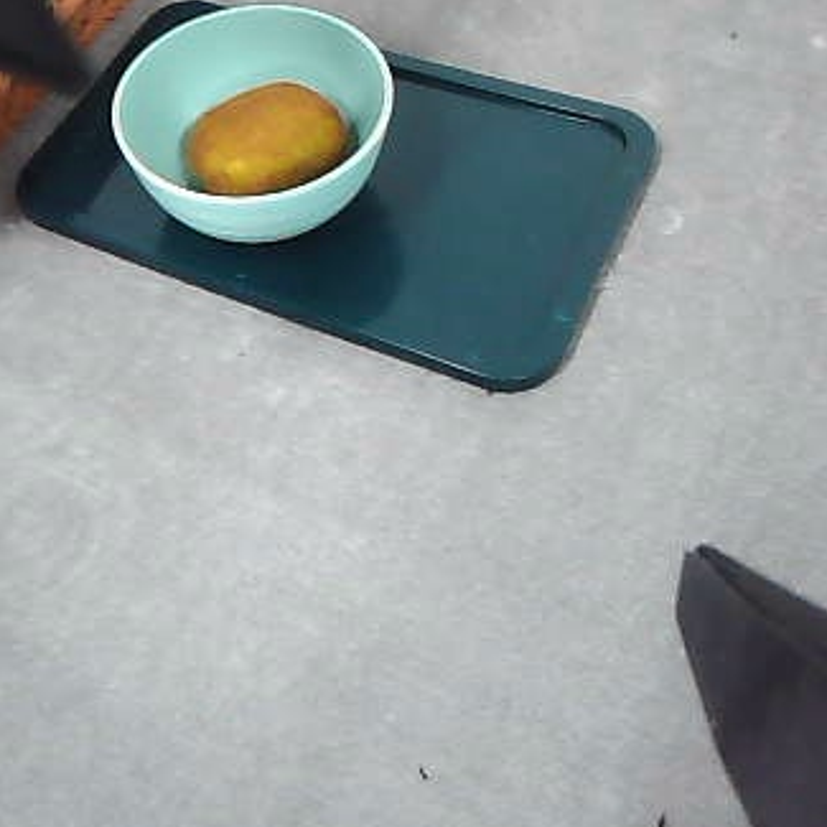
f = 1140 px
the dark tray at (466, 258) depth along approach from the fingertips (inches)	14
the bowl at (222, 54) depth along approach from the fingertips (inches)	17
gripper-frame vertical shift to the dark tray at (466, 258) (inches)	down: 3
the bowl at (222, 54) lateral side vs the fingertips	left
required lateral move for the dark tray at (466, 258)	right
